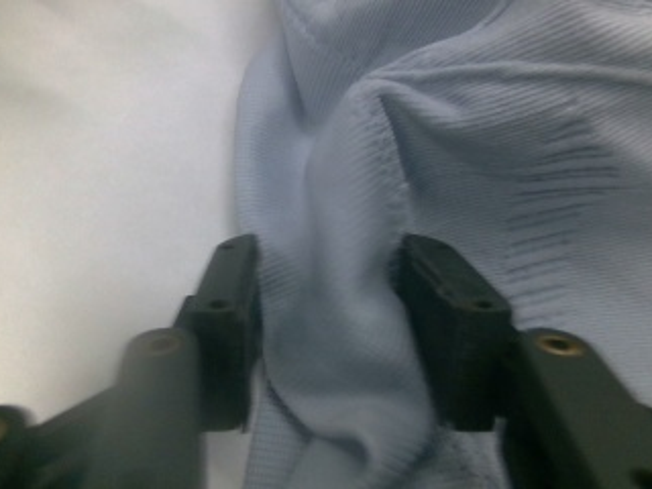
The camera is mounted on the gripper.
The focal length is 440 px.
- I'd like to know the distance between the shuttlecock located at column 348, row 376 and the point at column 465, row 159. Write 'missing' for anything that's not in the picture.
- missing
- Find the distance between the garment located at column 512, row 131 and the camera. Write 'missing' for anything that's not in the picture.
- 9.5 cm.
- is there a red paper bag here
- No.
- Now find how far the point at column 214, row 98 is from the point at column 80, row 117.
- 4.3 cm.
